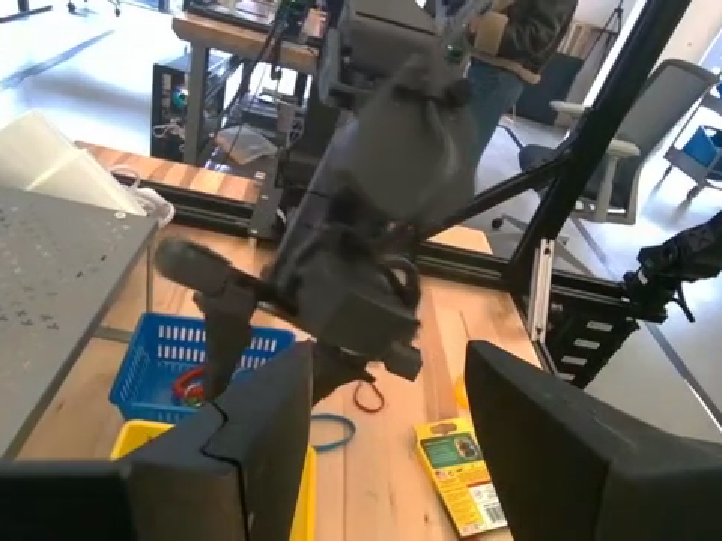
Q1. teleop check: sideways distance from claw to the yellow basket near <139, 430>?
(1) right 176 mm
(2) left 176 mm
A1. 2

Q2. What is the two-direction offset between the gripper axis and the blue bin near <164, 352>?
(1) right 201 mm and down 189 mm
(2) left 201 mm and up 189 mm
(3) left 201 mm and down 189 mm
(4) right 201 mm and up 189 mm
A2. 3

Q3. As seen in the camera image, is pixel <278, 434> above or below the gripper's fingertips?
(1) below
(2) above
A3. 1

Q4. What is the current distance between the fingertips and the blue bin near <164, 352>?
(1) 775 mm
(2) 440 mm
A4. 2

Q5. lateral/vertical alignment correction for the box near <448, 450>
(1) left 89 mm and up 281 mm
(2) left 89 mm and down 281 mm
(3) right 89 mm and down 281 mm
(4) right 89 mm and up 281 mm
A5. 3

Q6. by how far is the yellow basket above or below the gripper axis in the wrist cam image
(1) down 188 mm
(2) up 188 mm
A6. 1

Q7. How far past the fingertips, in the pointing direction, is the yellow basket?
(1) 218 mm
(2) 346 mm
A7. 1

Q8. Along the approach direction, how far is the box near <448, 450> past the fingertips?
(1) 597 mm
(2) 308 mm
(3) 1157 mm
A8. 2

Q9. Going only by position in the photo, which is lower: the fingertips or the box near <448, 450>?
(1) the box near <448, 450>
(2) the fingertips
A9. 1

